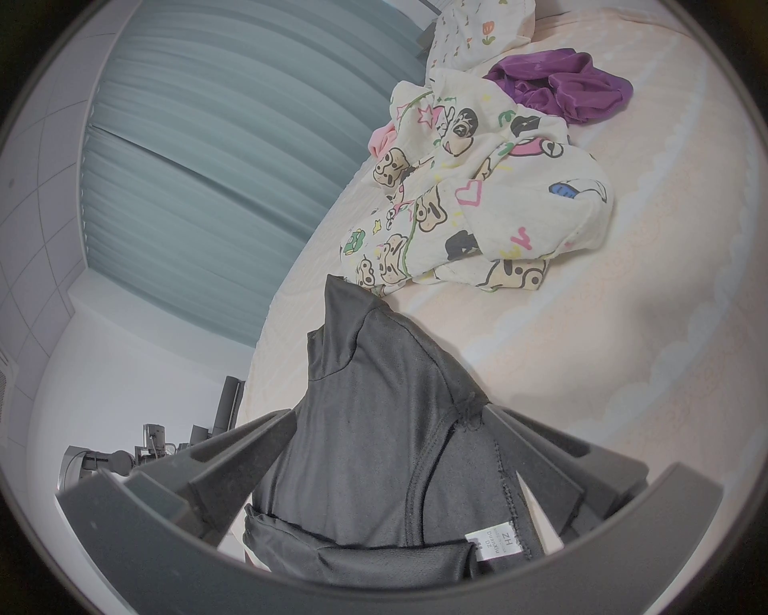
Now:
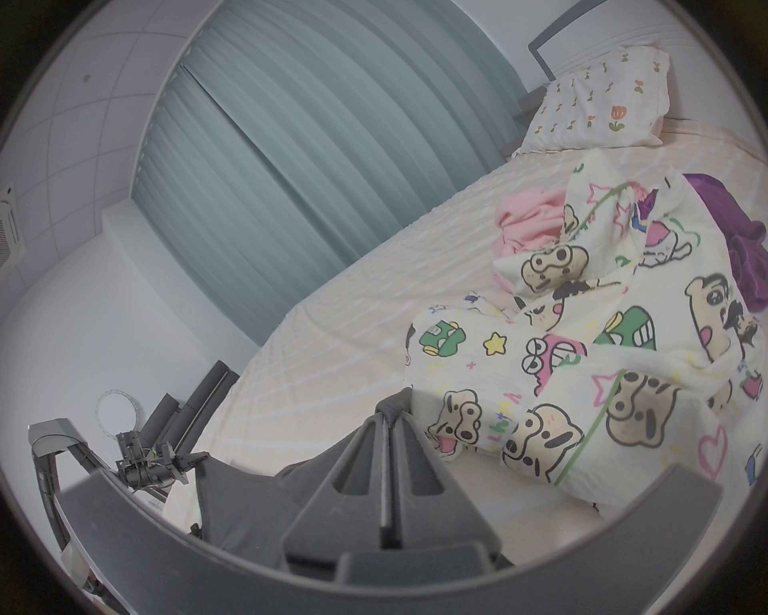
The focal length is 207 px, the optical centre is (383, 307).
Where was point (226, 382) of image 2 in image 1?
[240, 391]
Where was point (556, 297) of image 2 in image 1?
[400, 183]
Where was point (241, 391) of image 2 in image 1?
[253, 380]
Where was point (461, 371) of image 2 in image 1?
[363, 251]
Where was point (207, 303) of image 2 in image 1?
[196, 329]
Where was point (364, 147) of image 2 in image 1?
[285, 130]
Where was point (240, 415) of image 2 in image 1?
[257, 393]
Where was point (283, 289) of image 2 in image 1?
[258, 287]
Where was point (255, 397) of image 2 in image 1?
[264, 372]
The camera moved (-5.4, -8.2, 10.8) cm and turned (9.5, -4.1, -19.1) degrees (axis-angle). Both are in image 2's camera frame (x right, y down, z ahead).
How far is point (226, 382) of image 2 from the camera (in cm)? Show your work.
In image 1: (240, 391)
Lens distortion: too large to triangulate
Depth ~ 178.8 cm
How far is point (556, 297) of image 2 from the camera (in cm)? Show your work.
In image 1: (400, 183)
Lens distortion: too large to triangulate
Depth ~ 12.9 cm
